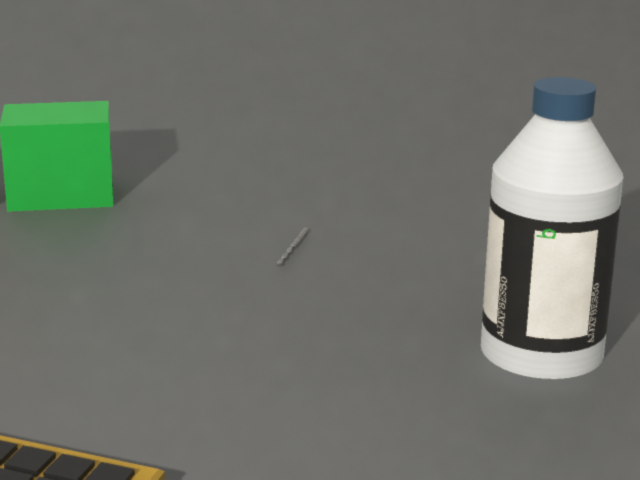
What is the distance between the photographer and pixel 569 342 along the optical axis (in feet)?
2.201

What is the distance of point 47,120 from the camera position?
0.863m

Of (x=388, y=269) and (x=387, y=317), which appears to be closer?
(x=387, y=317)

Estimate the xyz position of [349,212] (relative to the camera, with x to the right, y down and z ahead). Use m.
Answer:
(0.019, -0.018, 0.880)

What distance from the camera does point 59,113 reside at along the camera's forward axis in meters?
0.877

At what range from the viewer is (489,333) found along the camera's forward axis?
69.1 cm

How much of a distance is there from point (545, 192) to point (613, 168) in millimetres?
40

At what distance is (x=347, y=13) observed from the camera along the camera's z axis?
4.518 ft

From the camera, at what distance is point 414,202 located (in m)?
0.898

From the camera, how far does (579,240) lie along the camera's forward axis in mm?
649

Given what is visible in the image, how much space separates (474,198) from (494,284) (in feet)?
0.766

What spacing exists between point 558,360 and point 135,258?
0.896 ft

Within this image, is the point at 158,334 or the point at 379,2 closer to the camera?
the point at 158,334

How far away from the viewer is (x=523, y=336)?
2.208 ft

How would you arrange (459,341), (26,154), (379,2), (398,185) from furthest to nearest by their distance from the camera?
(379,2) → (398,185) → (26,154) → (459,341)

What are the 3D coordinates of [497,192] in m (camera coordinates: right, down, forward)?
(0.088, -0.024, 0.662)

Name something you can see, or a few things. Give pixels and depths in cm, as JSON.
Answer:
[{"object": "block", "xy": [57, 155], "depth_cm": 86.5}]

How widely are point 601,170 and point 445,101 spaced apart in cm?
46.7
